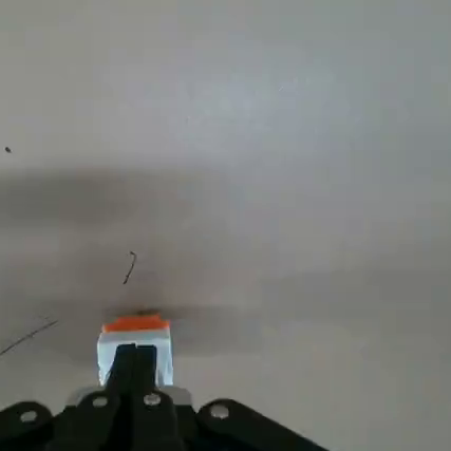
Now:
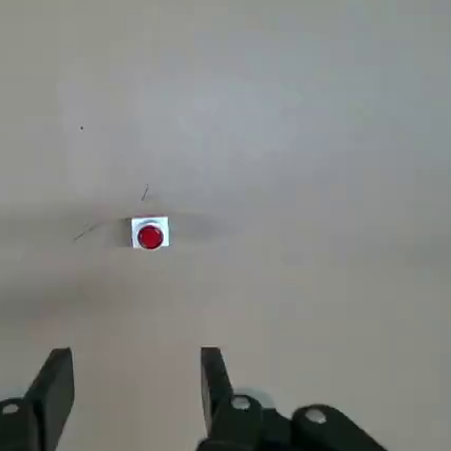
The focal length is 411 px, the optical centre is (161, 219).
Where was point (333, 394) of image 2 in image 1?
out of view
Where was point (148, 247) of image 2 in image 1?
hidden
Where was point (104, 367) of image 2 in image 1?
out of view
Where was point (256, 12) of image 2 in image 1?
out of view
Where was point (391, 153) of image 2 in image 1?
out of view
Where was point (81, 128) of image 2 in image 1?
[5, 148]
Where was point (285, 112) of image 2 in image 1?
[398, 119]
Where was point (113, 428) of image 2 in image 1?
out of view
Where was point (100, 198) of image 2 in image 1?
[44, 278]
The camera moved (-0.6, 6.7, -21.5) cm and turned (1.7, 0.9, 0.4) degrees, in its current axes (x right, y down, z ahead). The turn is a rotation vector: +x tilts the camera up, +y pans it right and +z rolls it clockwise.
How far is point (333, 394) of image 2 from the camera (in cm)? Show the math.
Same point in image 1: out of view, so can't triangulate
Depth by eye ≈ 49.5 cm
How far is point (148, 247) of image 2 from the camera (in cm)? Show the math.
Same point in image 1: hidden, so can't triangulate
Depth by eye ≈ 39.4 cm
